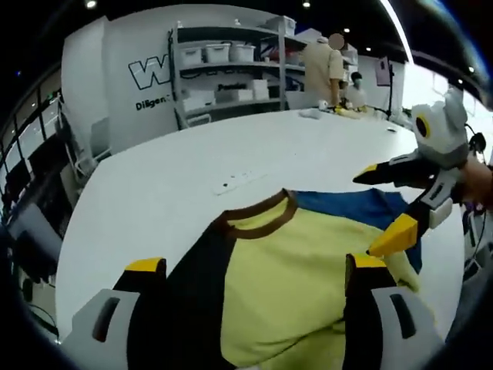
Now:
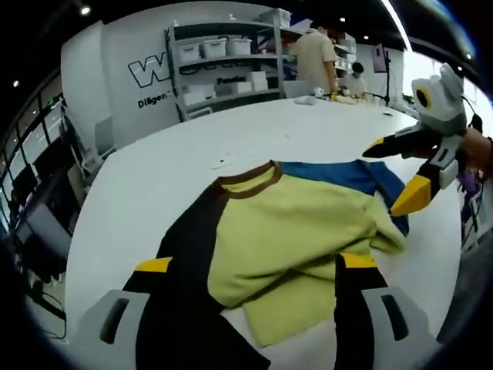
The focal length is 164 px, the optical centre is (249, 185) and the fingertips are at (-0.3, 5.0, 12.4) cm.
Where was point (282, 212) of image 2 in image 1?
[298, 258]
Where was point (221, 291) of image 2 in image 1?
[235, 355]
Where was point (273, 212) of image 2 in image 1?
[289, 257]
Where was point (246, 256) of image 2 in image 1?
[261, 315]
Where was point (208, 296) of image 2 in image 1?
[219, 356]
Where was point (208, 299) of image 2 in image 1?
[220, 358]
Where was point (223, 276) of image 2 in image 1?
[237, 339]
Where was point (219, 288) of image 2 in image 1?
[233, 351]
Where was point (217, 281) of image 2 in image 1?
[230, 344]
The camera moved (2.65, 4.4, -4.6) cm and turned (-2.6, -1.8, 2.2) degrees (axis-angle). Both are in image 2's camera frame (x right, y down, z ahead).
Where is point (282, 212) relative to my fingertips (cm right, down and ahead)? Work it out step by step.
Match in image 1: (298, 258)
Lens distortion: too large to triangulate
Depth by eye: about 22.6 cm
Right of the camera: about 4.6 cm
Down from the camera: about 3.9 cm
Offset = (right, down, depth) - fingertips = (4.6, 3.9, 22.6) - (-0.3, 5.0, 12.4) = (4.9, -1.1, 10.2) cm
Between the fingers? no
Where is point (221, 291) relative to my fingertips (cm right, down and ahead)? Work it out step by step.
Match in image 1: (235, 355)
Lens distortion: too large to triangulate
Depth by eye: about 14.2 cm
Right of the camera: about -2.9 cm
Down from the camera: about 11.1 cm
Offset = (right, down, depth) - fingertips = (-2.9, 11.1, 14.2) - (-0.3, 5.0, 12.4) = (-2.6, 6.1, 1.8) cm
Between the fingers? no
